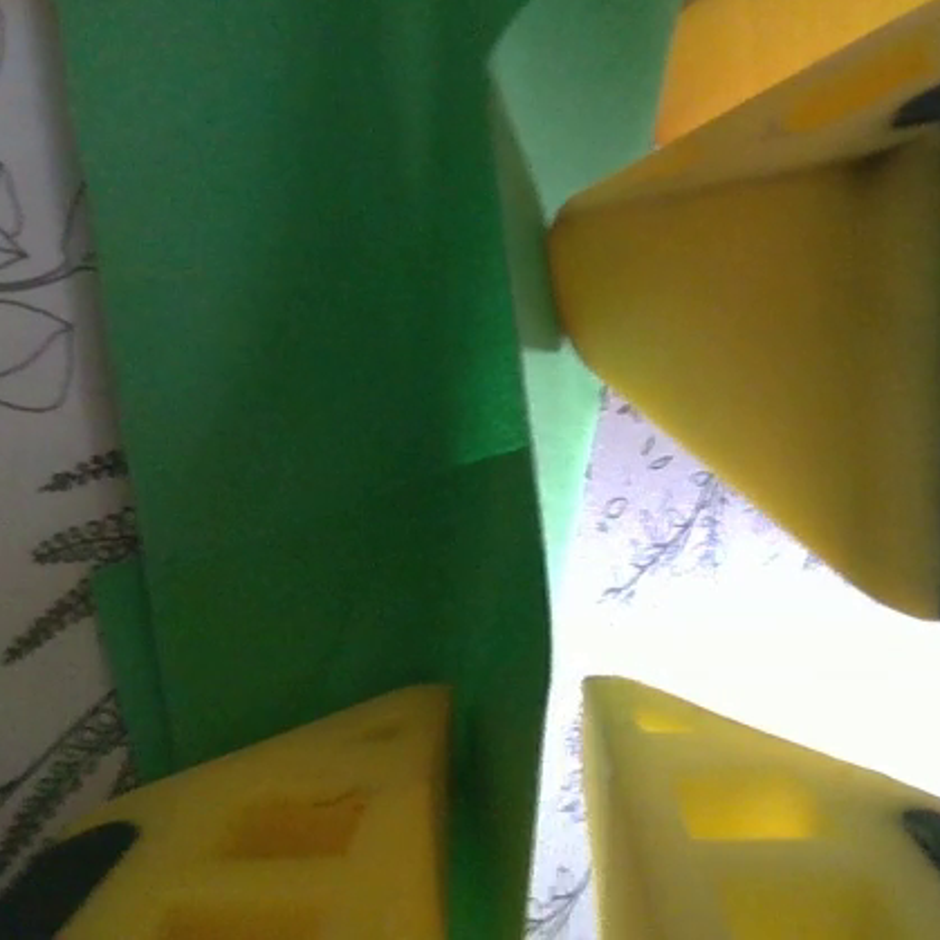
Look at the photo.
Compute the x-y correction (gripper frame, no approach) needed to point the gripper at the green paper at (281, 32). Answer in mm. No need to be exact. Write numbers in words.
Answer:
left twenty-three millimetres, then up sixty-seven millimetres
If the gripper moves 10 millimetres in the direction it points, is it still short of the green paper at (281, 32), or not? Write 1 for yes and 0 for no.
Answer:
1
